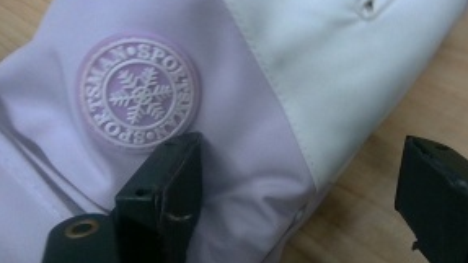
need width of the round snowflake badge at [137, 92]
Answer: Approximately 2.9 cm
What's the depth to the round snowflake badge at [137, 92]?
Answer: Approximately 8.7 cm
